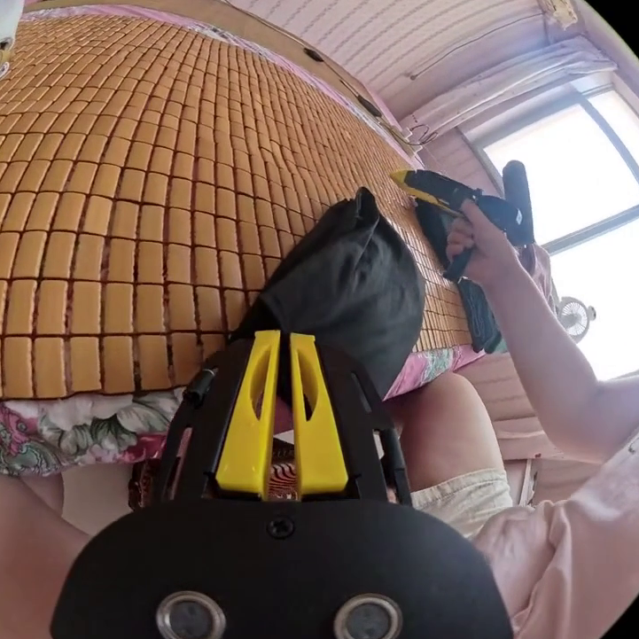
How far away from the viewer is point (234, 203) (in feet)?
0.917

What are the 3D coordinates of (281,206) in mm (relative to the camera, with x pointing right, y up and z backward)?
(-52, 165, -341)

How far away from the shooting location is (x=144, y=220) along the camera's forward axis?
0.193 meters

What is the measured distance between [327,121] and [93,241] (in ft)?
2.343

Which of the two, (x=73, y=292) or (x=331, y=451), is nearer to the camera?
(x=331, y=451)

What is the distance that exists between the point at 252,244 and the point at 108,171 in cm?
18.4

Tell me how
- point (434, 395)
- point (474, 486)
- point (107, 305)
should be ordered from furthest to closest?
point (434, 395)
point (474, 486)
point (107, 305)

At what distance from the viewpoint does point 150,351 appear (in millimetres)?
169

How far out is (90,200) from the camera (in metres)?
0.155

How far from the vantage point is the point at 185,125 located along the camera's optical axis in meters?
0.258

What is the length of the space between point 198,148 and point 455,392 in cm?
66.5

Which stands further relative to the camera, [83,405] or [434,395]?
[434,395]

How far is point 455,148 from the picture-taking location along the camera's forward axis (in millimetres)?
1840

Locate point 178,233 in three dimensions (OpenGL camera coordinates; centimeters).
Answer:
(-13.8, 8.8, -21.7)

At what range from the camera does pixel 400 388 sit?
18.62 inches

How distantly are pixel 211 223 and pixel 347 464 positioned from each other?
267 millimetres

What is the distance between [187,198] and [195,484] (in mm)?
278

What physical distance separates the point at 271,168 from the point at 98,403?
1.261ft

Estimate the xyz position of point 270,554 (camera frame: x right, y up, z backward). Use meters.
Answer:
(-0.009, -0.049, -0.037)

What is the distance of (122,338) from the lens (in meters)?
0.156

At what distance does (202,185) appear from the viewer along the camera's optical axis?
0.828 feet

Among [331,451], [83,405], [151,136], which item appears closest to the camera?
[331,451]

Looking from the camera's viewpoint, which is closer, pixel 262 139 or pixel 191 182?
pixel 191 182
